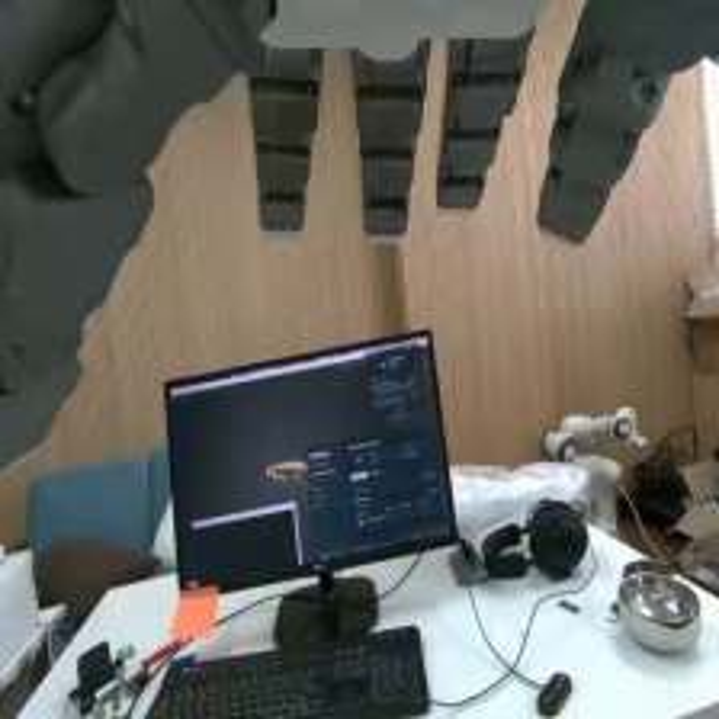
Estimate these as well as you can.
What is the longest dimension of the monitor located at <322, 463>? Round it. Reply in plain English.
The longest measurement of the monitor located at <322, 463> is around 0.53 m.
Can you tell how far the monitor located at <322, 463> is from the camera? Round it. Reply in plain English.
Looking through the camera, the monitor located at <322, 463> is about 0.88 m away.
